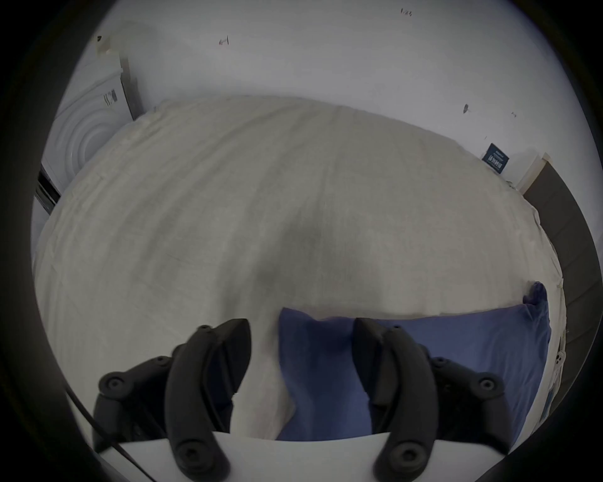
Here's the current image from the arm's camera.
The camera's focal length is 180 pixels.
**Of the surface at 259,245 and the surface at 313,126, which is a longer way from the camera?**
surface at 313,126

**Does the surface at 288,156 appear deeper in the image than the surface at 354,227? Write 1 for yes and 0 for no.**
1

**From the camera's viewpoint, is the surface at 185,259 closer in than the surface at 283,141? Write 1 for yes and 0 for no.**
1

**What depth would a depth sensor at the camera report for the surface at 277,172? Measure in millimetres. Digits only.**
216

